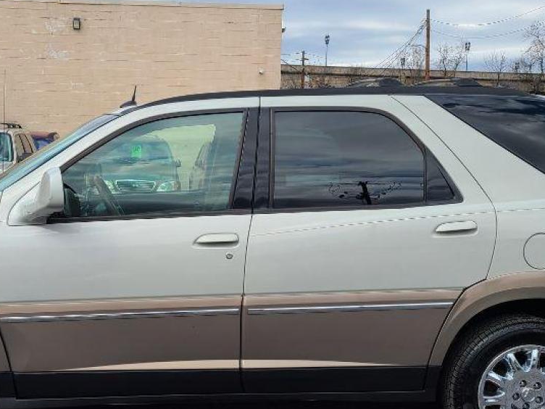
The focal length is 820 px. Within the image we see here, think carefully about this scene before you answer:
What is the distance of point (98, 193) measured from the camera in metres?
3.93

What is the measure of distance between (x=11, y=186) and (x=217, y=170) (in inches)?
39.6

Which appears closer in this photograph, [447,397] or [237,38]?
[447,397]

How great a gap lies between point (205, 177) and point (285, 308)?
2.46 ft

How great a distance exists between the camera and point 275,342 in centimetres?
391

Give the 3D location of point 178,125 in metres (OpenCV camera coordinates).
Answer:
(-0.47, -0.39, 4.11)

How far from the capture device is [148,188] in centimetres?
397

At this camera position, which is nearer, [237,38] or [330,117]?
[330,117]

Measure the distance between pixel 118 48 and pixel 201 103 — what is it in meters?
19.5

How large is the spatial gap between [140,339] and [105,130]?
104 centimetres

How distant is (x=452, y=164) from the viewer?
4121mm

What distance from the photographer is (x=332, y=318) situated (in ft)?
12.9

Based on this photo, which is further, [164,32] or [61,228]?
[164,32]

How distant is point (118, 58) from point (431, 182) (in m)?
19.8

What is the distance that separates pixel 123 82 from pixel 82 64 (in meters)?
1.22

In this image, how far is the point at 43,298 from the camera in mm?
3759

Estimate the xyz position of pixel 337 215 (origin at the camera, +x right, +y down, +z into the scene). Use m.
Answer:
(0.31, 0.05, 3.98)

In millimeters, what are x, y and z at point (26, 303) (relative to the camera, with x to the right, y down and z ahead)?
(-1150, 462, 3751)

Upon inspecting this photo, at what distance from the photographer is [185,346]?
3.86 metres

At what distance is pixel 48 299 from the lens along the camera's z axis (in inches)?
148

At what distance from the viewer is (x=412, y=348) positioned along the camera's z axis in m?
4.01
